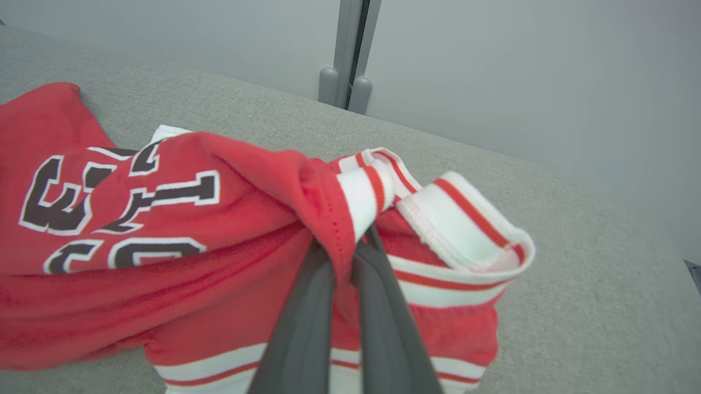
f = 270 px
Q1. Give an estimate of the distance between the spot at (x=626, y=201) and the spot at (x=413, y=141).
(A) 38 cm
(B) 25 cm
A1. B

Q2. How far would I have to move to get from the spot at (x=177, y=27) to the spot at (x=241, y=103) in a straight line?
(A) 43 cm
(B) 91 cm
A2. A

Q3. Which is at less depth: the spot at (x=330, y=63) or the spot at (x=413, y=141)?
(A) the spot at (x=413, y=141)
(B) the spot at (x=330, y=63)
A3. A

